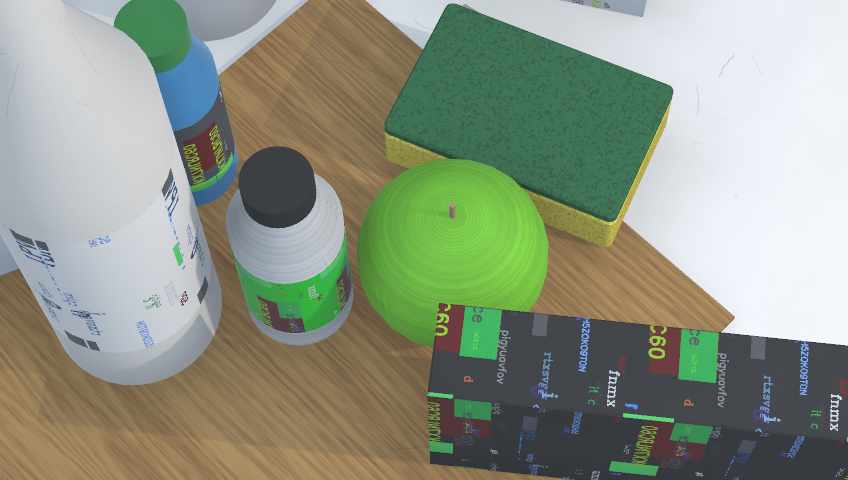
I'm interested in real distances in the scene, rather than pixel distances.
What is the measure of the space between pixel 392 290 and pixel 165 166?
0.128 metres

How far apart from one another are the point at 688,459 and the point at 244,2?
0.307m

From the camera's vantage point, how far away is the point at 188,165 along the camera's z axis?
2.565ft

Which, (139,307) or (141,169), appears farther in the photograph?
(139,307)

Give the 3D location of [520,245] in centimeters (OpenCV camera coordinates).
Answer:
(4.0, 0.2, 73.5)

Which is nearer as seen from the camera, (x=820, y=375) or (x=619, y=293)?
(x=820, y=375)

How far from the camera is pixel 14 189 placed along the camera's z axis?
2.007ft

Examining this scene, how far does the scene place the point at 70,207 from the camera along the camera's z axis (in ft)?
2.035

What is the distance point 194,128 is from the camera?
757 millimetres

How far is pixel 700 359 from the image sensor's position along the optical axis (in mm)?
689

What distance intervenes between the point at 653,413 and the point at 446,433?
0.301 ft

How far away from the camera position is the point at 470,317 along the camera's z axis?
0.698 m

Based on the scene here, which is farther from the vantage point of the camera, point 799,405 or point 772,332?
point 772,332

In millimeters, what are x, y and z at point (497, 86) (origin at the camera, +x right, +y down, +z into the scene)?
(34, -70, 805)

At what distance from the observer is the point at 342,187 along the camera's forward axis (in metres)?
0.822

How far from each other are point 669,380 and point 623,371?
0.018 metres

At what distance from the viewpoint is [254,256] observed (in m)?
0.714
